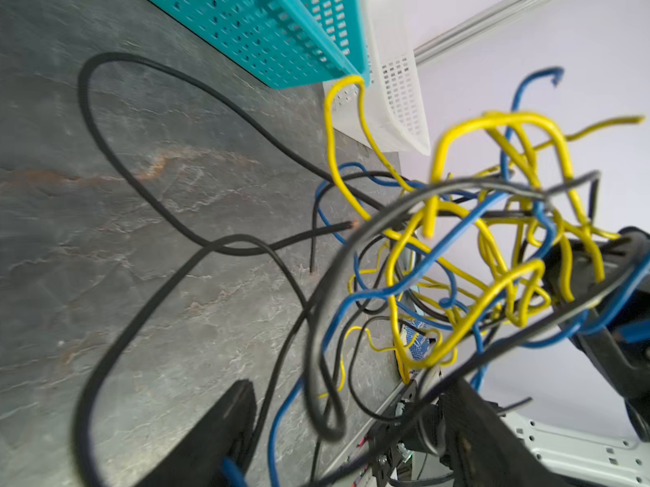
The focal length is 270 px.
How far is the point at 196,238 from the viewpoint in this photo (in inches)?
8.55

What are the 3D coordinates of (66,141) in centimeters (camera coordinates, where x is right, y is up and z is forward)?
(-14.4, 5.3, 16.4)

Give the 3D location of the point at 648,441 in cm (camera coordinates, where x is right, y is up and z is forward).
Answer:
(40.3, -23.1, 31.4)

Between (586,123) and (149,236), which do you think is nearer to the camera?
(149,236)

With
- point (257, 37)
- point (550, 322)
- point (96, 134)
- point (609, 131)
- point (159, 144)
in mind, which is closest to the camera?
point (550, 322)

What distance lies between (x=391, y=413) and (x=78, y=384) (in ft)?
1.30

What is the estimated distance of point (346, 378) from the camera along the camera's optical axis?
34.7 centimetres

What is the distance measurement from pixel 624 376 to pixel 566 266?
0.207 ft

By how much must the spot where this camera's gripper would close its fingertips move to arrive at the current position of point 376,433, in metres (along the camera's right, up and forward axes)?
(0.065, -0.193, 0.280)

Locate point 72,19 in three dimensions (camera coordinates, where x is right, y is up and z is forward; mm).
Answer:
(-152, 126, 176)

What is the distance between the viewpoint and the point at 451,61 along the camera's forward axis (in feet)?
2.33

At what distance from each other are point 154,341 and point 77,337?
3.8 centimetres

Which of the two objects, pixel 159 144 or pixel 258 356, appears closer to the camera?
pixel 159 144

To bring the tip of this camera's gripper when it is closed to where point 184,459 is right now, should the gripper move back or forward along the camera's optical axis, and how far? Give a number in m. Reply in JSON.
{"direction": "back", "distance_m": 0.030}

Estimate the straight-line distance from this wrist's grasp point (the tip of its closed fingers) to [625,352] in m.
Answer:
0.14

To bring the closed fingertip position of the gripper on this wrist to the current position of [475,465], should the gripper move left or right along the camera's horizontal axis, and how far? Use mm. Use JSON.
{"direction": "right", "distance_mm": 35}

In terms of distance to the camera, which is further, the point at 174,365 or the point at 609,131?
the point at 609,131

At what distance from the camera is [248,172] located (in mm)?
270

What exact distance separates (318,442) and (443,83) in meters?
0.81

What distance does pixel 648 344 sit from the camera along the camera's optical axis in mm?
118

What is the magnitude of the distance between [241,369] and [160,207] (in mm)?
131

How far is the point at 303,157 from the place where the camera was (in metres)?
0.35

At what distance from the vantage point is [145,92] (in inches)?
8.03

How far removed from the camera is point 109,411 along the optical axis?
0.16m

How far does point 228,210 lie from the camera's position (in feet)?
0.80

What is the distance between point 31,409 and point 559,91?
2.941 ft

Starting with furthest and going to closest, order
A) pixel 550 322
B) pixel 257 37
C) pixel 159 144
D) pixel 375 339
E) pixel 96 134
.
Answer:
pixel 375 339, pixel 257 37, pixel 159 144, pixel 96 134, pixel 550 322
